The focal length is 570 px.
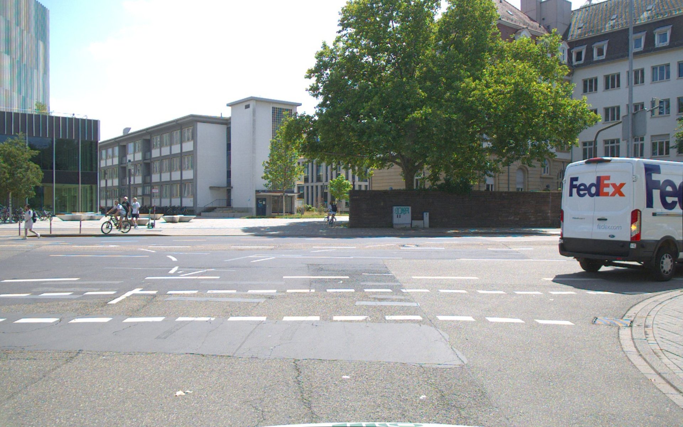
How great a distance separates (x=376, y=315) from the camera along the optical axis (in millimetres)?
8011

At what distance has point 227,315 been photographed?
26.4 feet

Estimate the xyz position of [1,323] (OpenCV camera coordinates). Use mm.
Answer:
(-4477, 1401, 7445)

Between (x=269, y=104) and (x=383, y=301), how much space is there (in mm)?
59980

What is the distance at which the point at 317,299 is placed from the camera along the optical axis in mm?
9291

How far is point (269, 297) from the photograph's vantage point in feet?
31.1

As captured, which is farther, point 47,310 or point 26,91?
point 26,91

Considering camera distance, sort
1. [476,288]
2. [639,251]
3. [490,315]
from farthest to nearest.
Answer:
[639,251]
[476,288]
[490,315]

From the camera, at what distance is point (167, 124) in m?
73.1

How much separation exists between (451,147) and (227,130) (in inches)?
1734

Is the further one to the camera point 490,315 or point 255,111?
point 255,111

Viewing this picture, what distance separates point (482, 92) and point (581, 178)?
20.9 meters

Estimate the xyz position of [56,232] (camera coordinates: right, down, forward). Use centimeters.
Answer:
(-1658, 124, 3274)

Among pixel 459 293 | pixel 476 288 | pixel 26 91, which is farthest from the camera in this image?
pixel 26 91

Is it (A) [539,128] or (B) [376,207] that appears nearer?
(A) [539,128]

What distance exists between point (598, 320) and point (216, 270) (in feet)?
27.3

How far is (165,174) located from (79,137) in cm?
1501

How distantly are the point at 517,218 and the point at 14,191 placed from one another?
35.4 m

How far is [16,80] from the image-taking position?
72.7m

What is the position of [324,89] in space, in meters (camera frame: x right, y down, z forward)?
(-1.40, -7.33, 36.53)

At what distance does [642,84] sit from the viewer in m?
54.9

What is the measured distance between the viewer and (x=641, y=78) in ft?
192

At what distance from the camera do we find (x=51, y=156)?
5989cm
